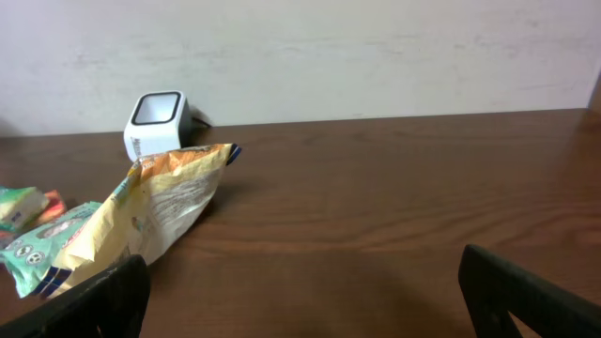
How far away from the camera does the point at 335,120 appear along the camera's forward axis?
1.998 ft

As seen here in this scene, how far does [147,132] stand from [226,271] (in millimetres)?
279

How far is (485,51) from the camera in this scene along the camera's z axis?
21.06 inches

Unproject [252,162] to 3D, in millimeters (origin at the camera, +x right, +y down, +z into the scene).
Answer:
(-73, -8, 489)

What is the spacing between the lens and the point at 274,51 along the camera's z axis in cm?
53.5

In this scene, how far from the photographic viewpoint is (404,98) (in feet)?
1.911

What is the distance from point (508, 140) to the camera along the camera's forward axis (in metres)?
0.501

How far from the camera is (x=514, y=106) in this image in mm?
589

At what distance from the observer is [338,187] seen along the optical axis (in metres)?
0.417

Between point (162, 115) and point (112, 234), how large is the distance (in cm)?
29.5

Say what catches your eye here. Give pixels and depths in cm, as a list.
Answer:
- scanner [155,122]: 48.5 cm

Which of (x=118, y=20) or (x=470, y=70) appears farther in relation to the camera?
(x=470, y=70)

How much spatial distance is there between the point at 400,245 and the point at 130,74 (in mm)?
544

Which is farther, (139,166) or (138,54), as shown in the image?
(138,54)

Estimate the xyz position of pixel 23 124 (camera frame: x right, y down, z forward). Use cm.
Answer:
(-56.1, -8.8, 61.6)

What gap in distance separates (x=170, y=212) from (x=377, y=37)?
0.434 m

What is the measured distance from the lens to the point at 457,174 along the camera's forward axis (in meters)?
0.426

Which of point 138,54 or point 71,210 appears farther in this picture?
point 138,54
